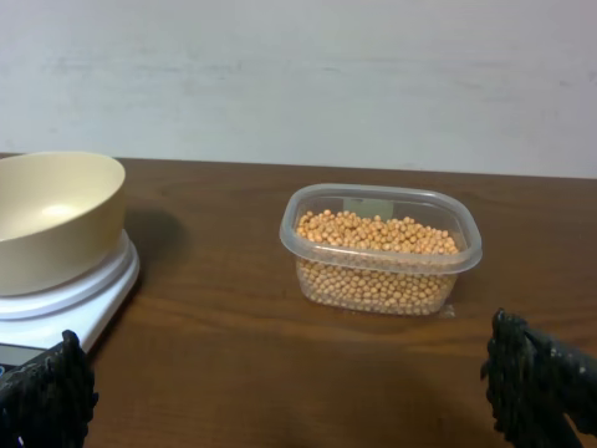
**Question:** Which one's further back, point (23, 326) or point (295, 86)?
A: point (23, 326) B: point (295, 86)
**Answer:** B

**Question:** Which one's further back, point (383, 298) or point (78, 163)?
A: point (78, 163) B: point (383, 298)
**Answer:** A

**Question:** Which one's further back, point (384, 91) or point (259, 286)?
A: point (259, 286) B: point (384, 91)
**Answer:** B

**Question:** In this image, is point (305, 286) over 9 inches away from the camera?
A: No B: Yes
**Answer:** B

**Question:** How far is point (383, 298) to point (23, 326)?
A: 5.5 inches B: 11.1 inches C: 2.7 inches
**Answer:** B

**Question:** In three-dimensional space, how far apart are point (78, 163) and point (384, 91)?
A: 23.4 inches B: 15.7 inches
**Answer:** B

